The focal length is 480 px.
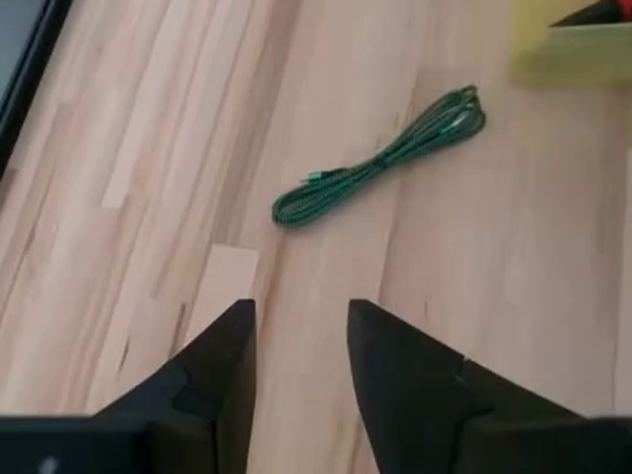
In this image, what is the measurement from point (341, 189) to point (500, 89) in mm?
137

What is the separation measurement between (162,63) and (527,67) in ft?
1.036

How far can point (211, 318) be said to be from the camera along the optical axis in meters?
0.358

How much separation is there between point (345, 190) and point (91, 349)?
23.9cm

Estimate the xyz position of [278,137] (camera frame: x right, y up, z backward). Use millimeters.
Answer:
(-32, 82, -396)

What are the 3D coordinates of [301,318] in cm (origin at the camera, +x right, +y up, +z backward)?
(-1.2, -5.8, -34.4)

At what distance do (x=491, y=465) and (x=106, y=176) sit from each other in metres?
0.435

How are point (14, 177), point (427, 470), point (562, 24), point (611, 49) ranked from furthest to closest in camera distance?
point (14, 177) > point (562, 24) > point (611, 49) > point (427, 470)

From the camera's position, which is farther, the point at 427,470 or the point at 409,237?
the point at 409,237

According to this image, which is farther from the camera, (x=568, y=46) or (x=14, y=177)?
(x=14, y=177)

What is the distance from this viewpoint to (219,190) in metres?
0.393

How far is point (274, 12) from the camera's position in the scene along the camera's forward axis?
1.446ft

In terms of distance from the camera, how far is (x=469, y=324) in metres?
0.320

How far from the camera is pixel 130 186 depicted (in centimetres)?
41.5

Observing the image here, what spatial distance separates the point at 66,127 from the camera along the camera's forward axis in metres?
0.457

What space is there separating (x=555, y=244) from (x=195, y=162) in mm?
278

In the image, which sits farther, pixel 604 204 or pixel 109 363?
pixel 109 363

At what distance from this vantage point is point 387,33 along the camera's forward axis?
0.405 metres

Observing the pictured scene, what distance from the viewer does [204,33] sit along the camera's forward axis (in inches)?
17.83

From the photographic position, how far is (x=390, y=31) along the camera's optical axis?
405 mm

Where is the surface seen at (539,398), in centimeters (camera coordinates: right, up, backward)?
(2.8, -2.1, -6.5)

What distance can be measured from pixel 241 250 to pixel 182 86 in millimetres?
177

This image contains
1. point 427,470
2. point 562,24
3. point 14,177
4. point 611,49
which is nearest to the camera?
point 427,470
